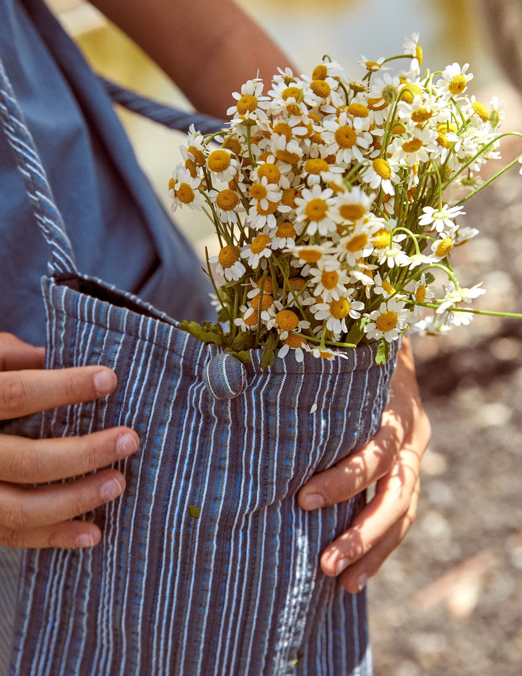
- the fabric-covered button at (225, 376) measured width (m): 0.02
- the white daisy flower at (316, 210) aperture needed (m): 0.02
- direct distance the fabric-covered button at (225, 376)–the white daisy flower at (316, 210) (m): 0.11
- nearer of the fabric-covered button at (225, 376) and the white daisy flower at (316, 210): white daisy flower
